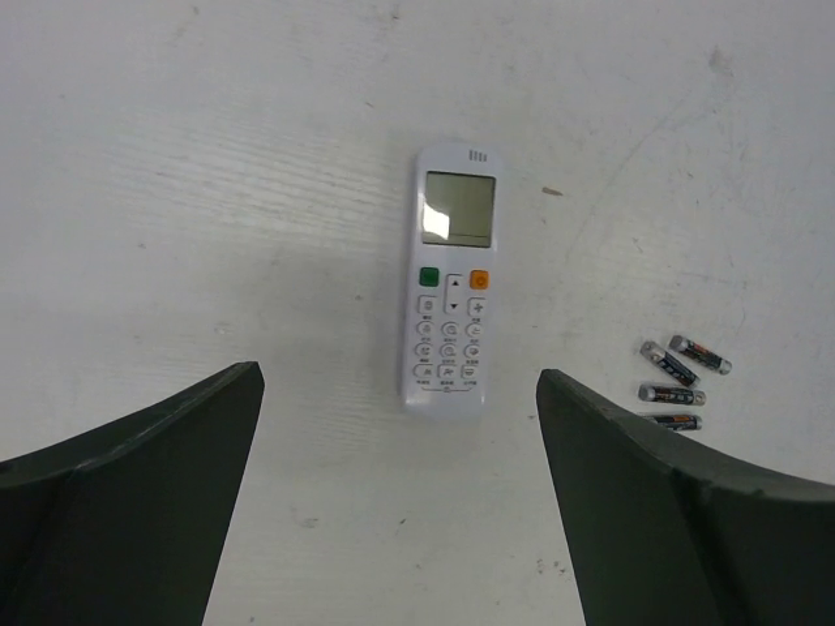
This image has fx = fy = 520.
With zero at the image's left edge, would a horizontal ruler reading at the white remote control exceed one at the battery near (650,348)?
no
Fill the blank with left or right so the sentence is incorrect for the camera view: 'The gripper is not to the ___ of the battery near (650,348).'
left
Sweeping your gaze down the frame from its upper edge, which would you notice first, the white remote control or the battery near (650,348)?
the white remote control
